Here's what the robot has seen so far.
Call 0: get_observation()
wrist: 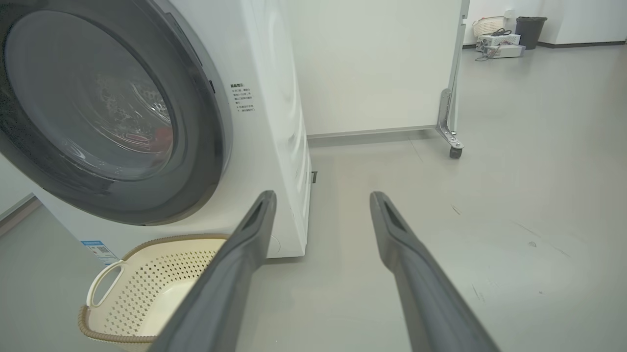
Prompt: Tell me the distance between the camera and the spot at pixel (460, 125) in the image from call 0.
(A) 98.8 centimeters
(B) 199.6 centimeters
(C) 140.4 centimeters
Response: A

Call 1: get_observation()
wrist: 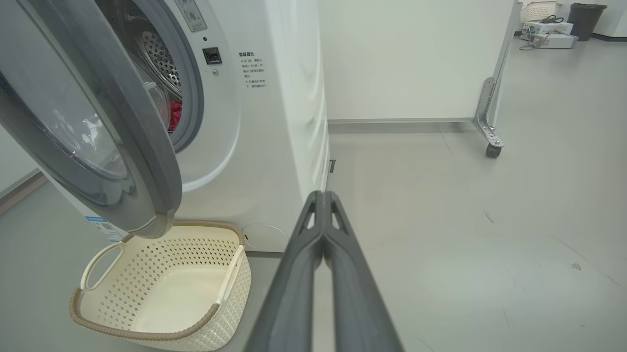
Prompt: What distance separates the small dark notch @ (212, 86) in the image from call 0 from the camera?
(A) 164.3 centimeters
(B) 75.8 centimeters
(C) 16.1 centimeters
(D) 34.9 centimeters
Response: D

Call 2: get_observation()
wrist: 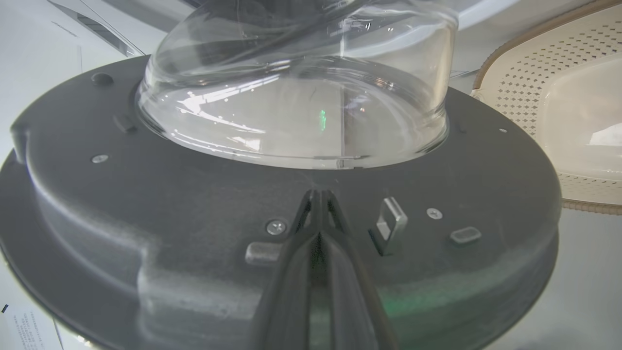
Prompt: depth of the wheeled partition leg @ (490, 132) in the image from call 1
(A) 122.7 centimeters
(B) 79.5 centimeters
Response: B

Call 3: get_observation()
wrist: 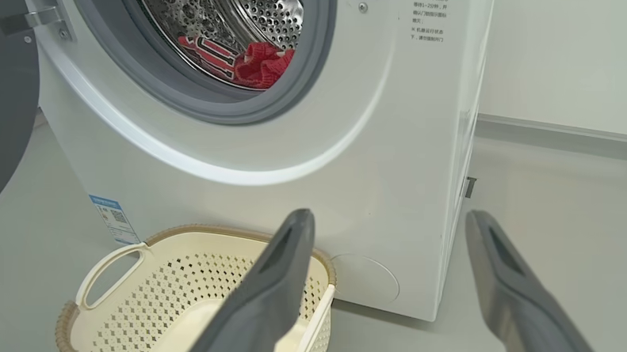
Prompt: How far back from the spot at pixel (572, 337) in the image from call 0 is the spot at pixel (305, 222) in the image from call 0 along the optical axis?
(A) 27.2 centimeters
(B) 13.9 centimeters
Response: A

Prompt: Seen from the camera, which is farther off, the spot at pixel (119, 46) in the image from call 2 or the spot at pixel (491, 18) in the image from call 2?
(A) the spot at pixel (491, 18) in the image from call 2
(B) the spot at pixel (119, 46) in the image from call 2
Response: B

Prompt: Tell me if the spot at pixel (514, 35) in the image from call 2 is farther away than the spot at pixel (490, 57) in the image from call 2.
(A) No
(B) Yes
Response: A

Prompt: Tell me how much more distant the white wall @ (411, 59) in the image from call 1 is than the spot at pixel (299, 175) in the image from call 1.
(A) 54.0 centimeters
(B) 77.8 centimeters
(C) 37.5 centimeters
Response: C

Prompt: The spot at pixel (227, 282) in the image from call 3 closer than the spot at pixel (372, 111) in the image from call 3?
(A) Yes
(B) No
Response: B

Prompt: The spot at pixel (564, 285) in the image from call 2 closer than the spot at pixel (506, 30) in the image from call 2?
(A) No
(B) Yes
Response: A

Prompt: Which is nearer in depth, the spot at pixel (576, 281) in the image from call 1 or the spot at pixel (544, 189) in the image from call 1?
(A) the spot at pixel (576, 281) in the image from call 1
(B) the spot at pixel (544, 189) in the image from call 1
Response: A

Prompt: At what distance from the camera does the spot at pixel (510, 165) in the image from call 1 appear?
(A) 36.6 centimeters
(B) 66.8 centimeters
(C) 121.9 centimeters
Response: B

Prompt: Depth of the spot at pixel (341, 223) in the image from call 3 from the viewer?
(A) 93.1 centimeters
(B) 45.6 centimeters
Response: B

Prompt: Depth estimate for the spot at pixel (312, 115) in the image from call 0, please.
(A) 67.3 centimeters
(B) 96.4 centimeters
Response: B

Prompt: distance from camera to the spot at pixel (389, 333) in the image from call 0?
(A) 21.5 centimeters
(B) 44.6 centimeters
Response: B

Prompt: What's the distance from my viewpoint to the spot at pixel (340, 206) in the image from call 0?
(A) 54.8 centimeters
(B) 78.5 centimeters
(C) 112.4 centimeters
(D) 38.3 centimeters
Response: B

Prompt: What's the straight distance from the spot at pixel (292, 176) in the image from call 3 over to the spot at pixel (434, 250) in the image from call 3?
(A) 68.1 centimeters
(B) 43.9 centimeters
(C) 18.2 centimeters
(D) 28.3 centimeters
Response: C

